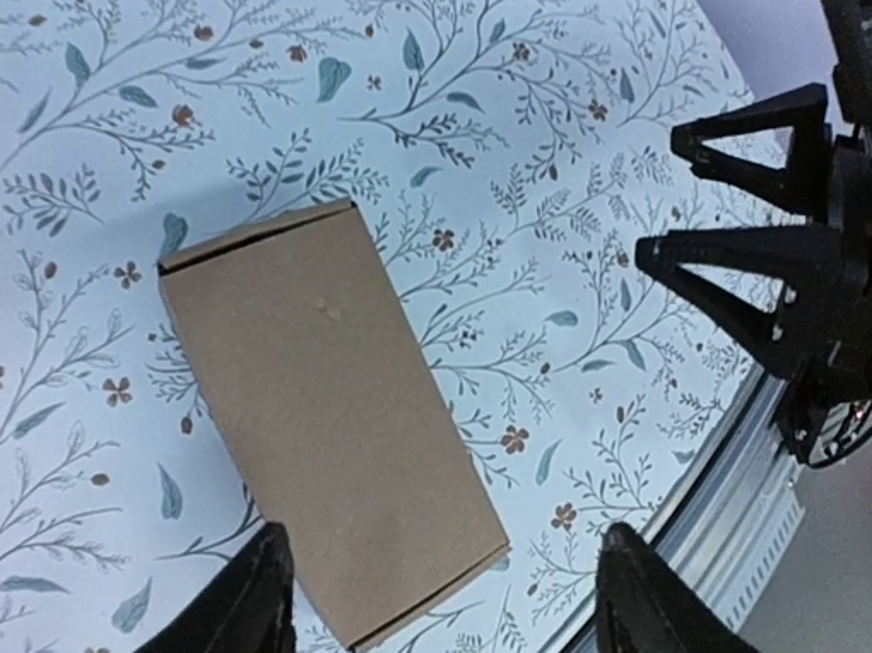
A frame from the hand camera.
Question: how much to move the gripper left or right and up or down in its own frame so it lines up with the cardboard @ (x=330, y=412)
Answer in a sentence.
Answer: It's 47 mm left and 67 mm down.

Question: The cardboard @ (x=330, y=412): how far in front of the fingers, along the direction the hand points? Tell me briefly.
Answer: Around 118 mm forward.

